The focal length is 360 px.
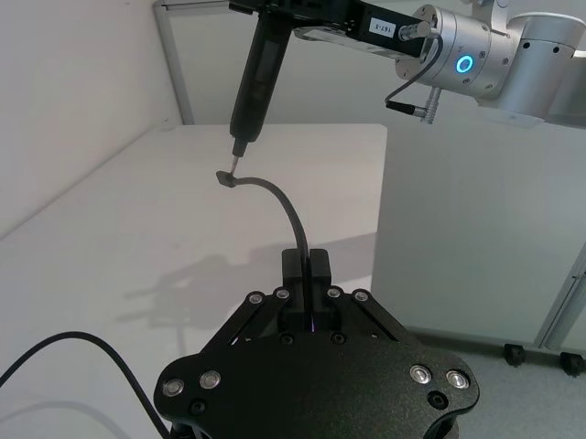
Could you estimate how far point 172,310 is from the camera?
409mm

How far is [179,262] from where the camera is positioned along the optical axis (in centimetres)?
48.1

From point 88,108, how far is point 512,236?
1026 millimetres

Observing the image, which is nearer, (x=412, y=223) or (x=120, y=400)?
(x=120, y=400)

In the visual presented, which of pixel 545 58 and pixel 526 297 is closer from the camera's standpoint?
pixel 545 58

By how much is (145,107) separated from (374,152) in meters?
0.562

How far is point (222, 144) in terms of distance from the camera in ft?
2.762

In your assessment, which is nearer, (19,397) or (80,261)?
(19,397)

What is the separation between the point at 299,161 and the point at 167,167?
0.277 m

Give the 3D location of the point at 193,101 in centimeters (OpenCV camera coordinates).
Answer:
(-26.4, -32.1, 96.2)

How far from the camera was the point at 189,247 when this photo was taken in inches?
19.98

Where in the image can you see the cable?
(291, 213)

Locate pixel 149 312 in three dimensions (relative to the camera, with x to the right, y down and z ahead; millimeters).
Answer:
(-162, 104, 408)

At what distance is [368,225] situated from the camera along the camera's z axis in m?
0.503

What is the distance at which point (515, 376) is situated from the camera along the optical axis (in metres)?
1.079

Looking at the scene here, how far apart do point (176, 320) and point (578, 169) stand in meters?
0.895

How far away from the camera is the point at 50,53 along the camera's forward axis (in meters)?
0.598

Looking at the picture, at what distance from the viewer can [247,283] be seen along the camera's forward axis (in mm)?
431
